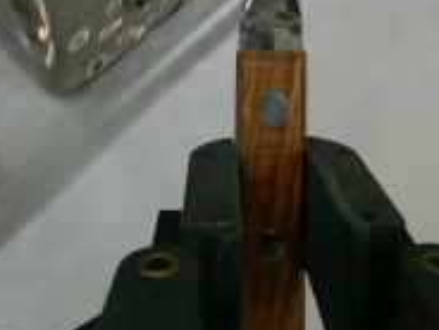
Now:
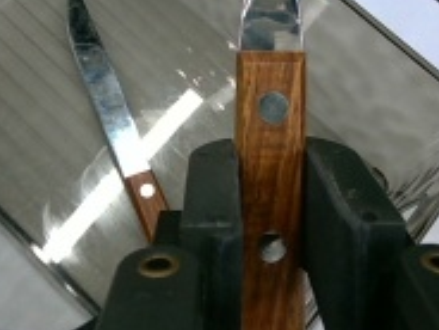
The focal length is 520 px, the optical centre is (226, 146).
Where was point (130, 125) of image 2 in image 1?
out of view
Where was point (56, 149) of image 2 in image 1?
out of view
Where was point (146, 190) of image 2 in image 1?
out of view
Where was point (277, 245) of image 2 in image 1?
moved
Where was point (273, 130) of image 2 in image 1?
moved
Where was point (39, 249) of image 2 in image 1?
out of view
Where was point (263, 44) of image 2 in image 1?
moved
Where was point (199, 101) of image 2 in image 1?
out of view
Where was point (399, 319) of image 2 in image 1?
on the gripper
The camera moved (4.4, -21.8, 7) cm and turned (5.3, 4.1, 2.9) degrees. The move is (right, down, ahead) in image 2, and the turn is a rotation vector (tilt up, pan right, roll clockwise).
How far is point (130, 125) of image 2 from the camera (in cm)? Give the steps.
In image 1: out of view, so can't triangulate
Depth by eye ≈ 24.6 cm
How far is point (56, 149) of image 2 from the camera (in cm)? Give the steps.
In image 1: out of view, so can't triangulate
Depth by eye ≈ 23.9 cm
